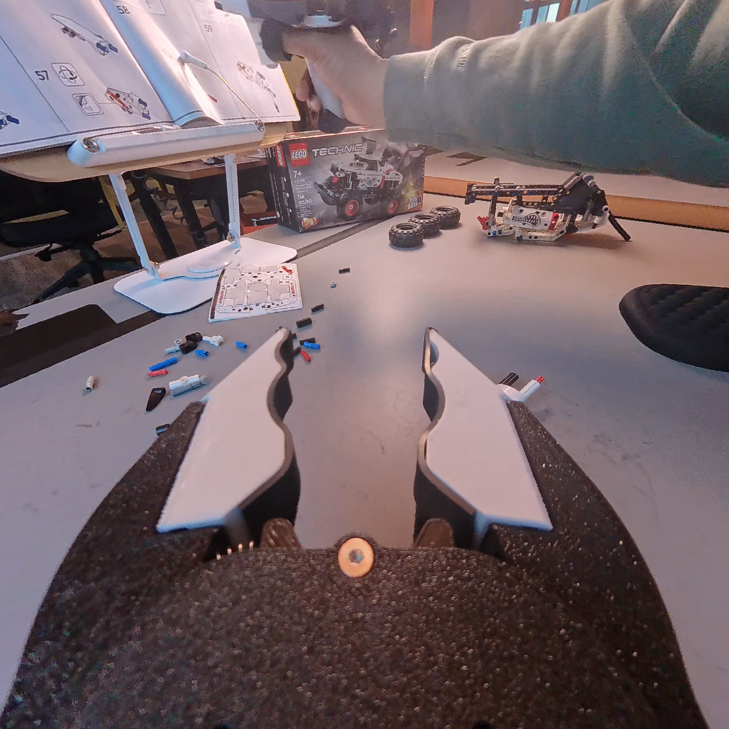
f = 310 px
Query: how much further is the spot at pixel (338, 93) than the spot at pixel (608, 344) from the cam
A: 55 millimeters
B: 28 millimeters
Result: A
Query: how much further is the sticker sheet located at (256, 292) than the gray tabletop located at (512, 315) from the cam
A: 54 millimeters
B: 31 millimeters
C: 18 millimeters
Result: A
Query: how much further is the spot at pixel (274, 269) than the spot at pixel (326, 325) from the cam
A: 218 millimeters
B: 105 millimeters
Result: B
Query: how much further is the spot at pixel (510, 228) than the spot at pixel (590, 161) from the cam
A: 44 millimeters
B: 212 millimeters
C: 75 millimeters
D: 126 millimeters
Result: B
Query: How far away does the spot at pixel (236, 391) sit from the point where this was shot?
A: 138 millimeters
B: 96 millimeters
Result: B
